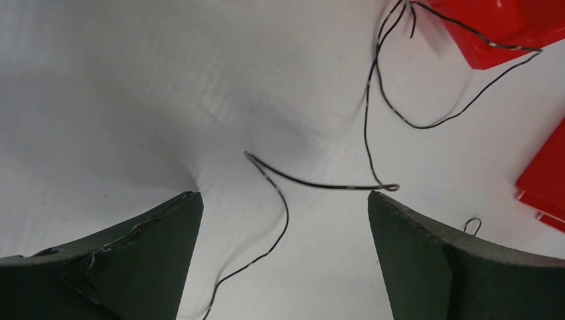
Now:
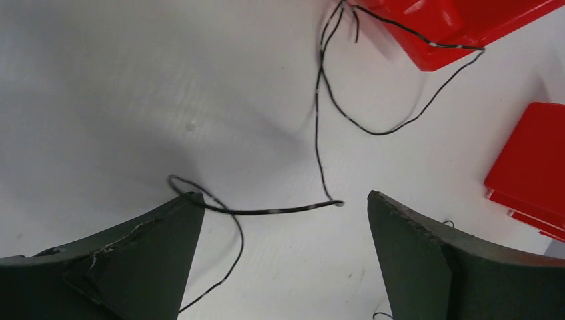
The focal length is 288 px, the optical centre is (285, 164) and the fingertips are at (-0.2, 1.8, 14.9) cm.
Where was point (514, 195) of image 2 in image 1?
[545, 197]
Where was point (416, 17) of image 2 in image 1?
[478, 16]
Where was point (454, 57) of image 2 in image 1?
[509, 56]
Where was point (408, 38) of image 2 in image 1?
[465, 36]
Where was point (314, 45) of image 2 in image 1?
[372, 39]
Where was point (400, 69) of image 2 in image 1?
[448, 65]
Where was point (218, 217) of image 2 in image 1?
[267, 193]
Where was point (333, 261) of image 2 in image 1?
[366, 245]
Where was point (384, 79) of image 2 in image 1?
[432, 74]
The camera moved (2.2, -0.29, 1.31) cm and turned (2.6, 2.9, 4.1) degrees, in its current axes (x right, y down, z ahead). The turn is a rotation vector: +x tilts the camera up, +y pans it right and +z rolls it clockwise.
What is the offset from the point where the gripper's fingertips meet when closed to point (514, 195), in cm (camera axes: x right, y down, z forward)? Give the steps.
In image 1: (545, 197)
Lens distortion: too large to triangulate
Estimated depth ≈ 28.4 cm
Right of the camera ≈ 23.1 cm
Down from the camera ≈ 3.1 cm
From the fingertips = (right, down, depth) - fingertips = (23.1, 3.1, 28.4) - (-0.2, 1.8, 14.9) = (23.3, 1.3, 13.5) cm
If I closed now, would that point be between the fingertips? no
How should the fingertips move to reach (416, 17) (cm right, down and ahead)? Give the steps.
In image 1: (478, 16)
Lens distortion: small
With the camera's turn undone = (478, 16) rotated by (-2.6, -2.9, -4.1) degrees = (444, 24)
Parallax in x = 444 - 416 = 28 px
Pixels from centre = 444 - 285 = 159 px
Depth = (focal length * move right - pixels from centre * move ahead) / parallax = (288 * 2.2 - 159 * 1.31) / 28 = (633.6 - 208.29) / 28 = 425.31 / 28 = 15.2 cm
Right of the camera ≈ 7.1 cm
Down from the camera ≈ -7.9 cm
From the fingertips = (right, down, depth) - fingertips = (7.1, -7.9, 15.2) - (-0.2, 1.8, 14.9) = (7.3, -9.7, 0.3) cm
If I closed now, would that point be between the fingertips? no
